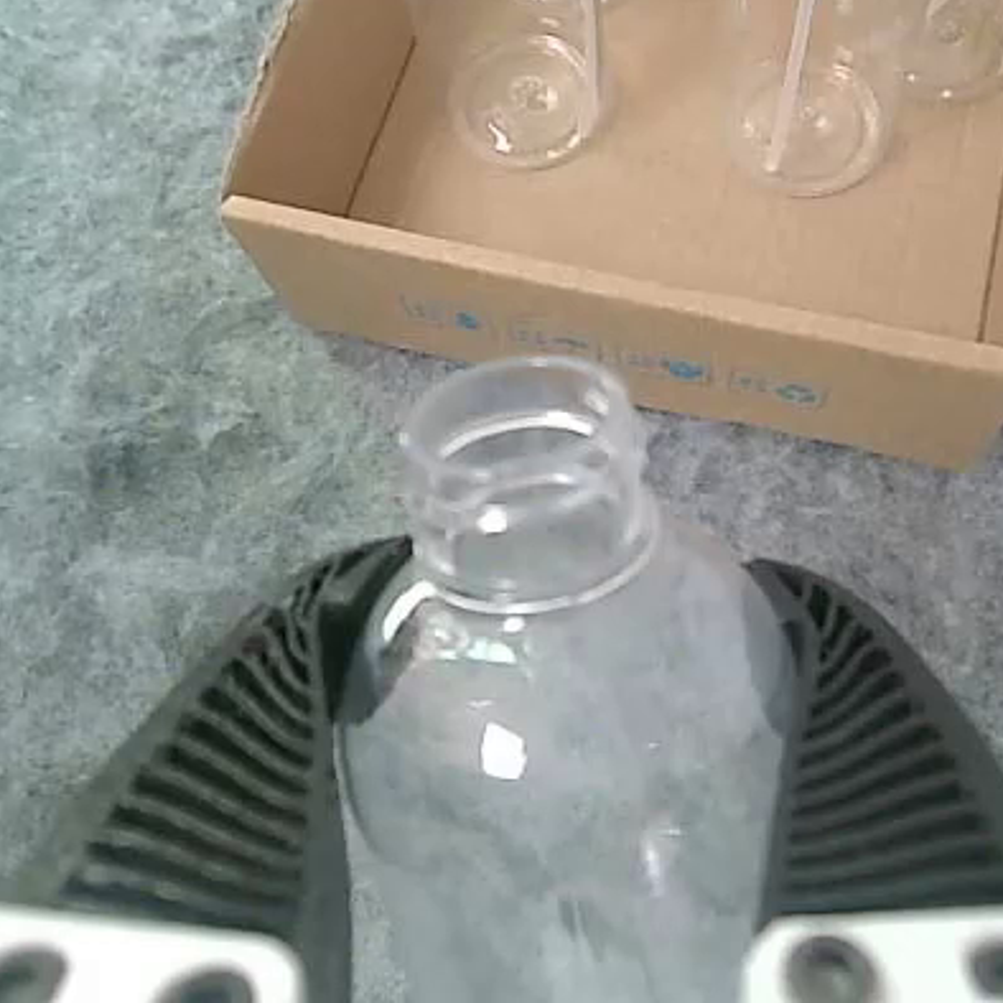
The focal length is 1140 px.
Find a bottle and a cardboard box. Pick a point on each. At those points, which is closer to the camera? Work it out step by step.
Bottle: pixel (568, 686), depth ≈ 11.0 cm
Cardboard box: pixel (337, 169), depth ≈ 27.4 cm
Depths: 11.0 < 27.4
Closer to the camera: bottle
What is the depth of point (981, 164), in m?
0.279
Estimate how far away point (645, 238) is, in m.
0.279
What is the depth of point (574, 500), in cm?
11.0
